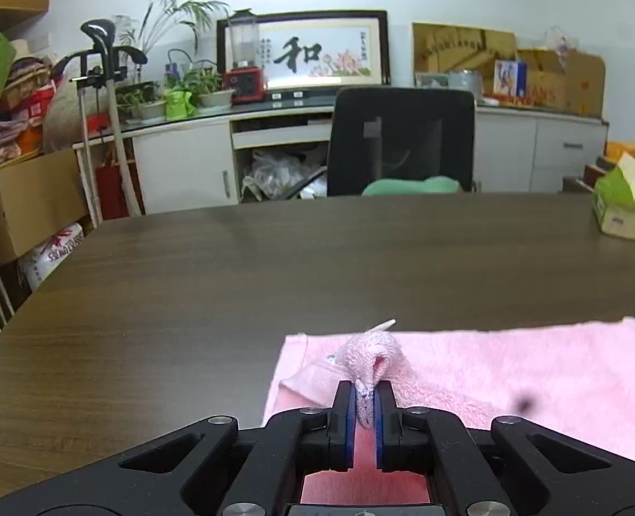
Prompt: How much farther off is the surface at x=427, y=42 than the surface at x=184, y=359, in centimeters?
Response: roughly 147.7 centimeters

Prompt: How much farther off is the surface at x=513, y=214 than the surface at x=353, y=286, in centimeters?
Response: roughly 15.3 centimeters

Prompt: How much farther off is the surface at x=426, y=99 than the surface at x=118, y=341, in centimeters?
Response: roughly 72.7 centimeters

